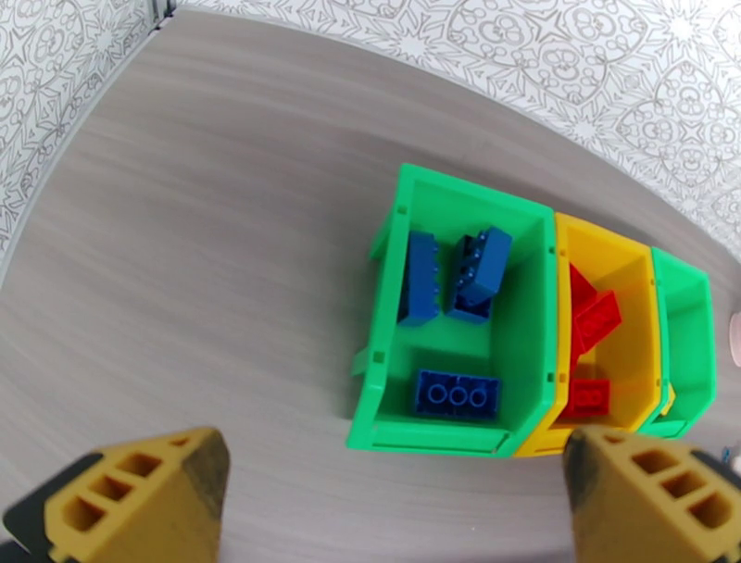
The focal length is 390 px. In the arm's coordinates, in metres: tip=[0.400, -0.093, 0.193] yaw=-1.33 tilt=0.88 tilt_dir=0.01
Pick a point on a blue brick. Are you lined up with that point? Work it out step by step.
Blue brick: at (482, 265)
Going straight down, the gripper lands at: (317, 428)
Gap right in the image ≈ 0.100 m
Gap up in the image ≈ 0.110 m
Image right, in the arm's axes = (cos(yaw), sin(yaw)) = (cos(-1.33), sin(-1.33)) = (0.238, -0.971)
Image up, in the arm's axes = (-sin(yaw), cos(yaw)) = (0.971, 0.238)
Move = gap right × image right + gap up × image up = 0.100 × (0.238, -0.971) + 0.110 × (0.971, 0.238) = (0.131, -0.071) m
Target = tip + move = (0.400, -0.093) + (0.131, -0.071) = (0.531, -0.164) m
Distance to move = √(0.131² + (-0.071)²) = 0.149 m
Lined up (within 0.02 m)? 0.149 ≥ 0.02, so no
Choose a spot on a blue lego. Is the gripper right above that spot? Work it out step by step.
Blue lego: at (454, 395)
Going straight down, the gripper lands at: (317, 428)
Gap right in the image ≈ 0.096 m
Gap up in the image ≈ 0.024 m
Image right, in the arm's axes = (cos(yaw), sin(yaw)) = (cos(-1.33), sin(-1.33)) = (0.238, -0.971)
Image up, in the arm's axes = (-sin(yaw), cos(yaw)) = (0.971, 0.238)
Move = gap right × image right + gap up × image up = 0.096 × (0.238, -0.971) + 0.024 × (0.971, 0.238) = (0.046, -0.088) m
Target = tip + move = (0.400, -0.093) + (0.046, -0.088) = (0.446, -0.181) m
Distance to move = √(0.046² + (-0.088)²) = 0.099 m
Lined up (within 0.02 m)? 0.099 ≥ 0.02, so no
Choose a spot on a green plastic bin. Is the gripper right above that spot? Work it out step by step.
Green plastic bin: at (510, 348)
Going straight down, the gripper lands at: (317, 428)
Gap right in the image ≈ 0.134 m
Gap up in the image ≈ 0.057 m
Image right, in the arm's axes = (cos(yaw), sin(yaw)) = (cos(-1.33), sin(-1.33)) = (0.238, -0.971)
Image up, in the arm's axes = (-sin(yaw), cos(yaw)) = (0.971, 0.238)
Move = gap right × image right + gap up × image up = 0.134 × (0.238, -0.971) + 0.057 × (0.971, 0.238) = (0.087, -0.117) m
Target = tip + move = (0.400, -0.093) + (0.087, -0.117) = (0.487, -0.210) m
Distance to move = √(0.087² + (-0.117)²) = 0.146 m
Lined up (within 0.02 m)? 0.146 ≥ 0.02, so no
